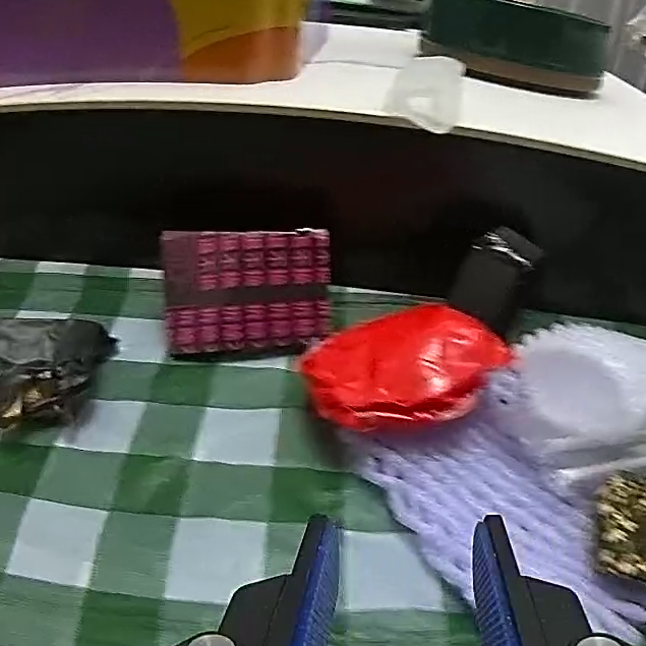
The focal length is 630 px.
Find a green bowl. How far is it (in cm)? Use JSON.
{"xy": [516, 39], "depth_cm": 36.9}
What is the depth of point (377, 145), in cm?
27.8
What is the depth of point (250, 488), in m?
0.218
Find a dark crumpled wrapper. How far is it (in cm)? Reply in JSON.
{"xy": [37, 369], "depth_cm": 22.1}
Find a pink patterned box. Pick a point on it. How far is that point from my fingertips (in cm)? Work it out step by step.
Where the fingertips would meet: at (408, 539), depth ~ 13.1 cm
Pink patterned box: at (246, 293), depth ~ 27.1 cm
Ahead = object depth - fingertip depth = 27.1 - 13.1 = 14.0 cm
Right of the fingertips ~ -7.2 cm
Down from the fingertips ~ -7.2 cm
Distance = sqrt(ahead**2 + right**2 + down**2) = sqrt(14.0**2 + (-7.2)**2 + (-7.2)**2) = 17.3 cm
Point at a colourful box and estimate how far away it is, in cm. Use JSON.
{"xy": [114, 17], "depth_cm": 25.9}
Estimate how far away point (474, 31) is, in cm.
37.2
